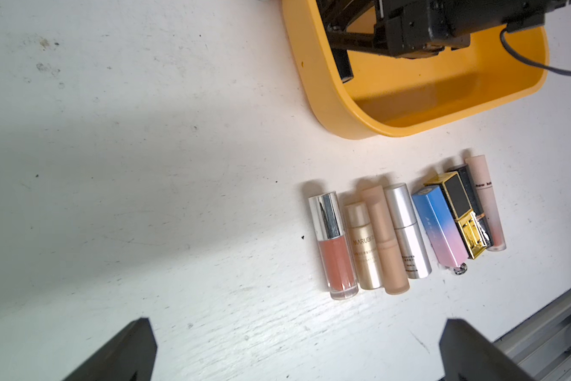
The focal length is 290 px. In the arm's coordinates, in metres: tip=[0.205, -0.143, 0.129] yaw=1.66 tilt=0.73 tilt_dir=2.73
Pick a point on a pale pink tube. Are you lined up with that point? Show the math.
Pale pink tube: pixel (478, 167)
Where the gripper would land if it went straight down: (240, 274)
Gap right in the picture ~ 0.234 m
Gap up in the picture ~ 0.083 m
Picture right, in the arm's axes = (cos(yaw), sin(yaw)) = (cos(1.66), sin(1.66)) = (-0.089, 0.996)
Picture up, in the arm's axes = (-sin(yaw), cos(yaw)) = (-0.996, -0.089)
Move = gap right * picture right + gap up * picture up = 0.234 * (-0.089, 0.996) + 0.083 * (-0.996, -0.089) = (-0.103, 0.226) m
New position = tip + move = (0.205, -0.143) + (-0.103, 0.226) = (0.102, 0.083) m
Length of the move = sqrt((-0.103)**2 + 0.226**2) = 0.248 m
Lined up (within 0.02 m)? 0.248 >= 0.02, so no
